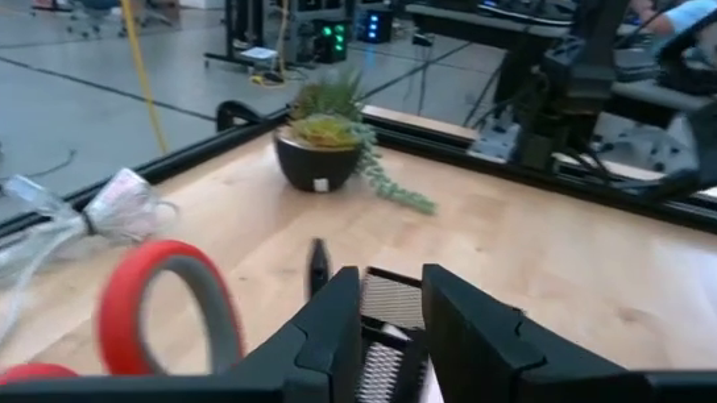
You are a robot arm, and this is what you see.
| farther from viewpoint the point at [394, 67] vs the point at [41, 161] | the point at [394, 67] |
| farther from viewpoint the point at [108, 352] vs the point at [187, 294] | the point at [187, 294] |
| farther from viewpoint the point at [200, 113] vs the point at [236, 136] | the point at [200, 113] |
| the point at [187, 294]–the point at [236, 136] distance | 11.4 inches |
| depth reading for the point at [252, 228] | 15.5 inches |
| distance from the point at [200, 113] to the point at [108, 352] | 128.0 inches |
